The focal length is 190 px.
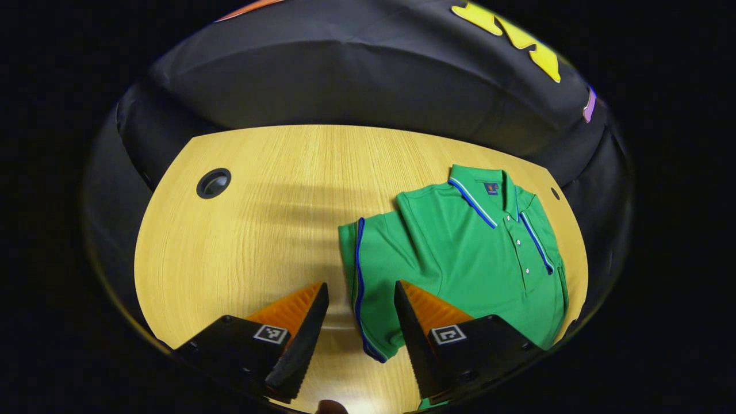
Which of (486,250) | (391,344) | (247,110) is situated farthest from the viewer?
(247,110)

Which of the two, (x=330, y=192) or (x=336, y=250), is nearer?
(x=336, y=250)

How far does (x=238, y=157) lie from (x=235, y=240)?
145mm

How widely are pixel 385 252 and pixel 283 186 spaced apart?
0.461 ft

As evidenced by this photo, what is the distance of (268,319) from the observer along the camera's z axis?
78 mm

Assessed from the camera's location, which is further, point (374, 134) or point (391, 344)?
point (374, 134)

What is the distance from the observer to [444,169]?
26.9 centimetres

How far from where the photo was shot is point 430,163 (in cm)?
27.0

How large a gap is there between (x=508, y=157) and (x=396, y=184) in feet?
1.272

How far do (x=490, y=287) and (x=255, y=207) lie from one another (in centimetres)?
28.5

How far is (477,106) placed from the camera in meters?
0.260

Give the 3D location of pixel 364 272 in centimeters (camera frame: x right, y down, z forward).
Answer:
(-0.2, 6.4, 15.6)

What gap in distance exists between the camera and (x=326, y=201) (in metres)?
0.195

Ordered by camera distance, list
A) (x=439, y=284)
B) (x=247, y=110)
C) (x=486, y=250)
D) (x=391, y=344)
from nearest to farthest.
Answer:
1. (x=391, y=344)
2. (x=439, y=284)
3. (x=486, y=250)
4. (x=247, y=110)

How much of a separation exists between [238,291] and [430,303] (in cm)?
15.9

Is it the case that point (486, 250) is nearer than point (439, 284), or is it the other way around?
point (439, 284)

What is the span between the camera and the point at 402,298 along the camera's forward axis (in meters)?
0.116

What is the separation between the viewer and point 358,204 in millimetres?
200

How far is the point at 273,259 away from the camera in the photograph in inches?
5.78

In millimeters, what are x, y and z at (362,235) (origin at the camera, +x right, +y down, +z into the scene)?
(-4, 28, 177)

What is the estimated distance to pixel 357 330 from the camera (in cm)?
12.6

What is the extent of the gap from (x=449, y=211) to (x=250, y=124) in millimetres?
364

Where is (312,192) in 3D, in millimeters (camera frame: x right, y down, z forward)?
(-61, -22, 199)
